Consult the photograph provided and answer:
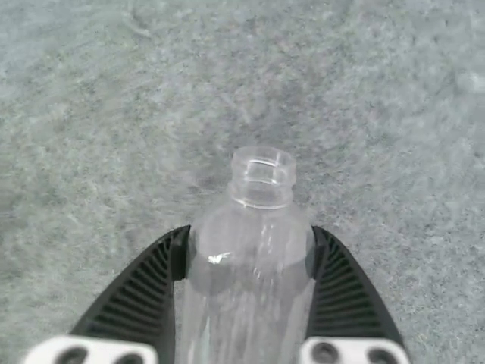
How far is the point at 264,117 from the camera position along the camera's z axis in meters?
0.231

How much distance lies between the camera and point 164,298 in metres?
0.097

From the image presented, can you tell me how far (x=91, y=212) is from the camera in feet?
0.720

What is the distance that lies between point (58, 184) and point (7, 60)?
0.102 m

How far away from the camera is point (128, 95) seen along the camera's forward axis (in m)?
0.235

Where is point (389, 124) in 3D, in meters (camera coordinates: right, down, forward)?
(0.094, -0.039, 0.230)

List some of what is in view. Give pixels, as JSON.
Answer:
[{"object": "open-necked bottle", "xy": [261, 177]}]

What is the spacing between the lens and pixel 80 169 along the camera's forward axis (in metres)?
0.225

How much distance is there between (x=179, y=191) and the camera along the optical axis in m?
0.222

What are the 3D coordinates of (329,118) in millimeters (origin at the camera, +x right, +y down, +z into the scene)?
(54, -43, 231)

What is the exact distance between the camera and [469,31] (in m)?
0.244

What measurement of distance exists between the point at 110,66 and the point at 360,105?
0.573 feet

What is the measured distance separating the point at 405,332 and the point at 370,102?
147mm

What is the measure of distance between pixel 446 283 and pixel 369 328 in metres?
0.157

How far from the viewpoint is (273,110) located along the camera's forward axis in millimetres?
232
